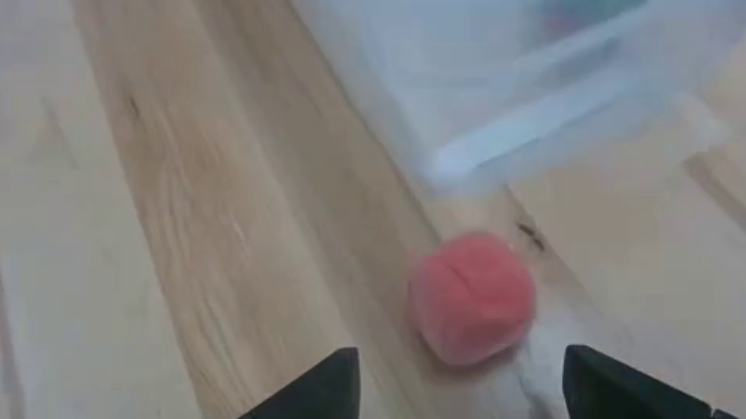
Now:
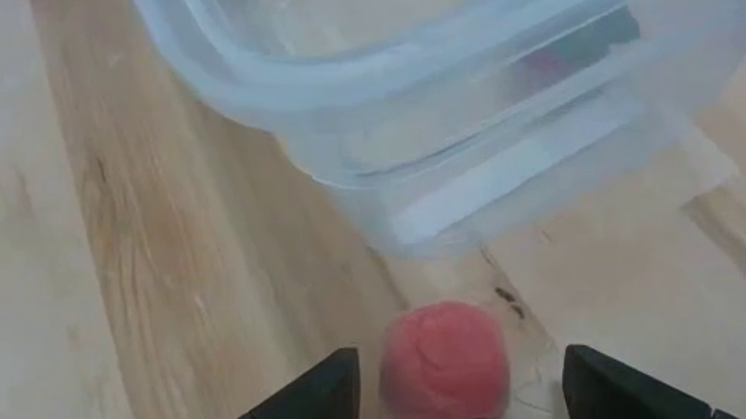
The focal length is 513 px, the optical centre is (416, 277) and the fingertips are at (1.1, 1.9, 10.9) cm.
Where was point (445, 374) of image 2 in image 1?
[475, 303]
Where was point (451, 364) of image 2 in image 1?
[480, 294]
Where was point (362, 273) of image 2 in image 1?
[396, 210]
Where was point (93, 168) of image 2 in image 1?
[126, 106]
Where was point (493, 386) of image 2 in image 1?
[518, 315]
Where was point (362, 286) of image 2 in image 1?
[396, 219]
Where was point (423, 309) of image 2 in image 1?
[453, 240]
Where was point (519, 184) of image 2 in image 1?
[538, 134]
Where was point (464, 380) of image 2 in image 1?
[491, 309]
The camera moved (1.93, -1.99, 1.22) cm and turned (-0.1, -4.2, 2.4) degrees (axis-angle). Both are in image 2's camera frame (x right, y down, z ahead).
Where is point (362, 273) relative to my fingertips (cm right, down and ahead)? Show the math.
In image 1: (396, 210)
Lens distortion: small
With the camera's turn undone = (396, 210) rotated by (0.1, 4.2, -2.4) degrees = (431, 209)
Shift in x = 431 - 362 = 69 px
Pixels from centre = 431 - 416 = 15 px
Depth = (focal length * move right - pixels from centre * move ahead) / shift = (513 * 1.93 - 15 * 1.22) / 69 = (990.09 - 18.3) / 69 = 971.79 / 69 = 14.1 cm
Right of the camera = (x - centre x) * depth / focal length = (362 - 416) * 14.1 / 513 = -1.5 cm
Down from the camera = (y - centre y) * depth / focal length = (273 - 277) * 14.1 / 513 = -0.1 cm
From the fingertips = (right, down, depth) - fingertips = (-1.5, -0.1, 14.1) - (1.1, 1.9, 10.9) = (-2.6, -2.0, 3.2) cm
Between the fingers? no
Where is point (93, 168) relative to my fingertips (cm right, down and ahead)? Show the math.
In image 1: (126, 106)
Lens distortion: small
With the camera's turn undone = (126, 106) rotated by (0.1, 4.2, -2.4) degrees = (167, 123)
Shift in x = 167 - 93 = 74 px
Pixels from centre = 167 - 416 = -249 px
Depth = (focal length * move right - pixels from centre * move ahead) / shift = (513 * 1.93 - (-249) * 1.22) / 74 = (990.09 - (-303.78)) / 74 = 1293.87 / 74 = 17.5 cm
Right of the camera ≈ -11.2 cm
Down from the camera ≈ -3.8 cm
From the fingertips = (right, down, depth) - fingertips = (-11.2, -3.8, 17.5) - (1.1, 1.9, 10.9) = (-12.3, -5.7, 6.6) cm
Between the fingers? no
